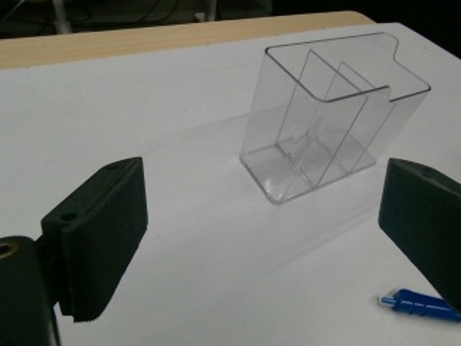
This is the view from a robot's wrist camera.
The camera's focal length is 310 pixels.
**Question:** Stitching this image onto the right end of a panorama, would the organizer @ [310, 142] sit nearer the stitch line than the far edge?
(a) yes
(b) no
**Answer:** b

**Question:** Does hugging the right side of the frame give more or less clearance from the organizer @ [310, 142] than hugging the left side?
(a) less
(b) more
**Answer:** a

